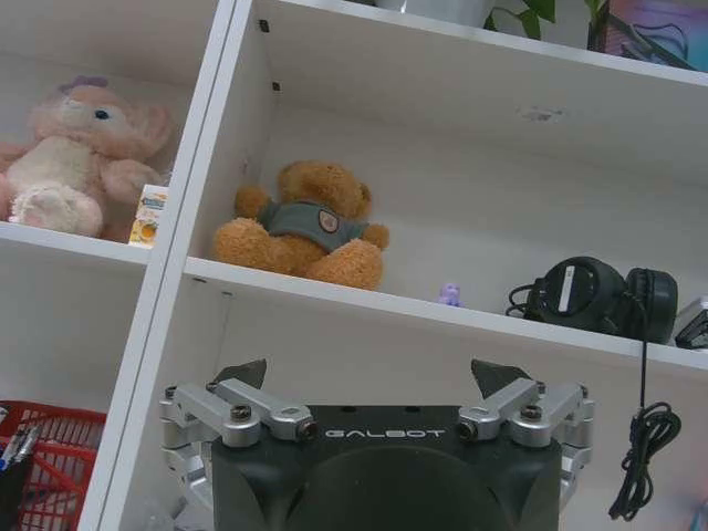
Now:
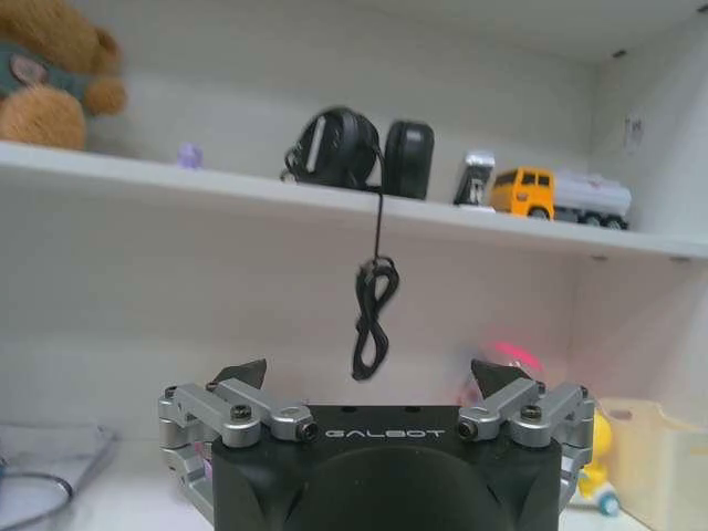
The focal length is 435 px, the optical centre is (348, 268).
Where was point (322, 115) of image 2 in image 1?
[571, 264]
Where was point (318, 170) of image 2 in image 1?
[570, 314]
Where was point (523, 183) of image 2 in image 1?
out of view
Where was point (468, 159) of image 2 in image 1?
[703, 304]
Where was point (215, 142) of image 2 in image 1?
[438, 271]
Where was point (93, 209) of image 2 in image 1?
[338, 324]
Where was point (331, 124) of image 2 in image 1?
[583, 273]
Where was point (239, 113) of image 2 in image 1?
[459, 248]
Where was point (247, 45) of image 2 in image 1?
[468, 192]
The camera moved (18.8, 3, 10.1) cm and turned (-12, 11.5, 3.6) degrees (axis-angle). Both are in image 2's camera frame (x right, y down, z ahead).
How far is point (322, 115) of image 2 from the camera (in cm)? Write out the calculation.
Same point in image 1: (571, 264)
Lens distortion: small
Without the rotation = (571, 264) rotated by (12, -11.5, -3.6) degrees = (470, 164)
Disparity in x = 470 − 322 = 148 px
Pixels from centre = 470 − 348 = 122 px
Depth = (focal length × move right − pixels from centre × move ahead) / disparity = (435 × 18.8 − 122 × 10.1) / 148 = (8178 − 1232.2) / 148 = 6945.8 / 148 = 46.9 cm
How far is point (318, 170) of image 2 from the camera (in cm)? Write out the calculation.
Same point in image 1: (570, 314)
Lens distortion: small
Without the rotation = (570, 314) rotated by (12, -11.5, -3.6) degrees = (469, 212)
Disparity in x = 469 − 318 = 151 px
Pixels from centre = 469 − 348 = 121 px
Depth = (focal length × move right − pixels from centre × move ahead) / disparity = (435 × 18.8 − 121 × 10.1) / 151 = (8178 − 1222.1) / 151 = 6955.9 / 151 = 46.1 cm
